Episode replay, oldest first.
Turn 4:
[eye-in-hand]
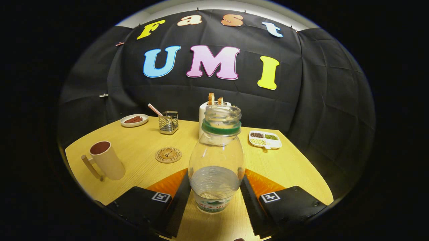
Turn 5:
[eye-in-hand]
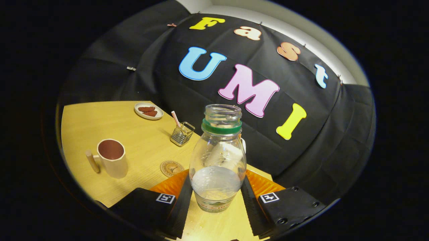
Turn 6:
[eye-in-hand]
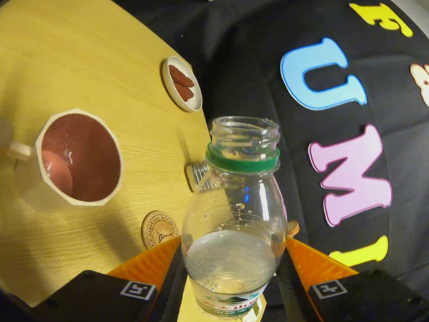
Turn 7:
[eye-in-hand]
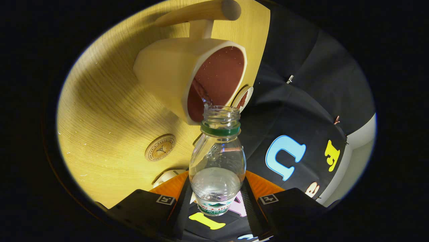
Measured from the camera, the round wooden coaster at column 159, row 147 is 24.7 cm away.
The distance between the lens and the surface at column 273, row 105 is 79.5 cm.
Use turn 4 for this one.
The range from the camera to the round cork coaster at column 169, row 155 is 30.1 cm.
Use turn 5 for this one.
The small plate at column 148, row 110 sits 64.5 cm from the camera.
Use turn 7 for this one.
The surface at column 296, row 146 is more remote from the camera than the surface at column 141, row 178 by 38.0 cm.
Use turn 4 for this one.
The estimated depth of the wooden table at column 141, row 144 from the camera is 34.1 cm.
